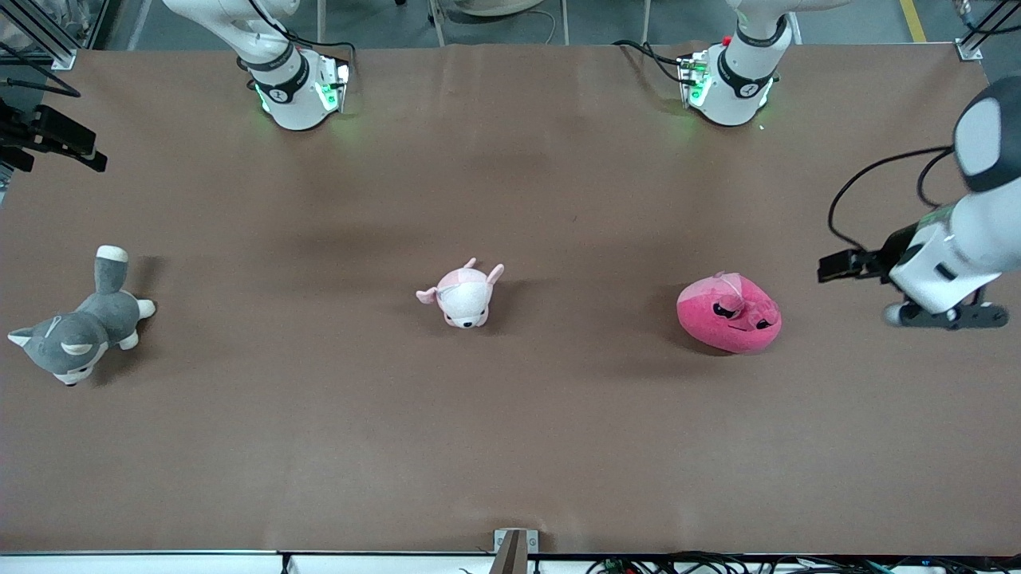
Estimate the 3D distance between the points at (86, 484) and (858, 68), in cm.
196.4
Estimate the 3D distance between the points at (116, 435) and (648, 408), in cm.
105.5
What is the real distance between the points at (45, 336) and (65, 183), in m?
0.496
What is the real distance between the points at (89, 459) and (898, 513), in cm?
153.5
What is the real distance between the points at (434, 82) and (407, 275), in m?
0.529
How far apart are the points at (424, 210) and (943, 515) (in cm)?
118.0
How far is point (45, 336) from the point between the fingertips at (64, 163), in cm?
49.7
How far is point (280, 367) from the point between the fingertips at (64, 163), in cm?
55.6
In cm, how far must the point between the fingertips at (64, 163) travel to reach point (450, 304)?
56.8
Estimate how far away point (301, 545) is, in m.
0.967
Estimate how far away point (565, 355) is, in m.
1.082
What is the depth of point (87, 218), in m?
1.217
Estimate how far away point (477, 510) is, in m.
0.981
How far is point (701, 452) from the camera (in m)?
1.011
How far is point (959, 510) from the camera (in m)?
0.962
